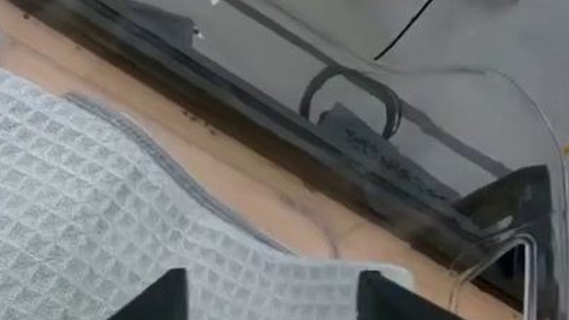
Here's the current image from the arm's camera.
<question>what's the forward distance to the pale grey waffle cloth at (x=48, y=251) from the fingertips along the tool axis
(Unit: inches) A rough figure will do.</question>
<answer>3 in</answer>
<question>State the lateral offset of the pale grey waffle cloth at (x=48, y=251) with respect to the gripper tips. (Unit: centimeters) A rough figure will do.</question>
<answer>left 9 cm</answer>
